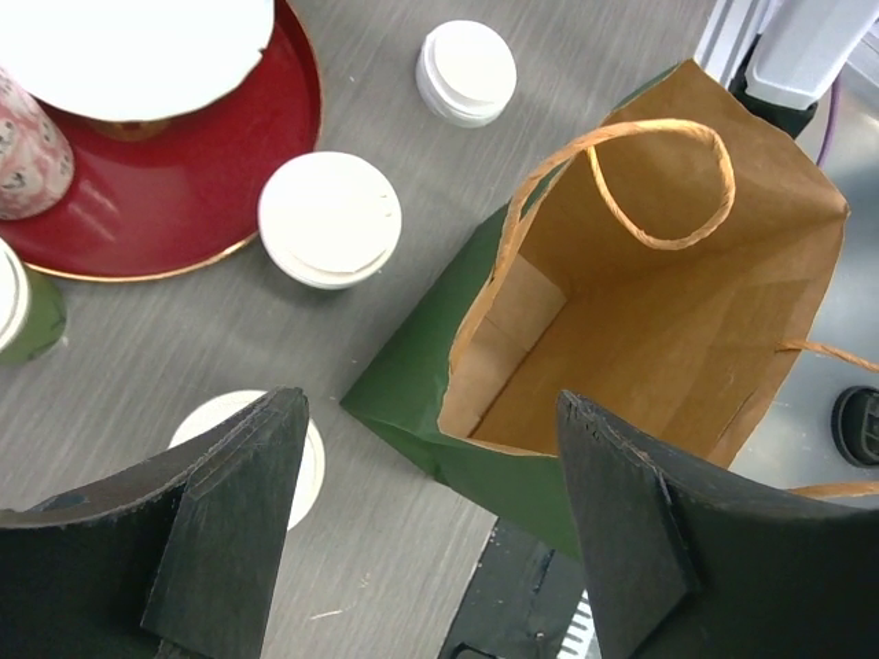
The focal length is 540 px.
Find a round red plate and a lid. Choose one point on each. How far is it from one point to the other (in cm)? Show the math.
Round red plate: pixel (157, 206), depth ≈ 41.6 cm
Lid: pixel (331, 212), depth ≈ 33.8 cm
Gap across the image ≈ 15.3 cm
Depth gap = 41.6 - 33.8 = 7.8 cm
Total distance = √(gap across the image² + depth gap²) = √(15.3² + 7.8²) = 17.2 cm
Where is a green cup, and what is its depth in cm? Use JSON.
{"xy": [32, 305], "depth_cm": 31.1}
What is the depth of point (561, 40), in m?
0.542
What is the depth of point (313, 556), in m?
0.423
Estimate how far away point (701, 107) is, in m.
0.249
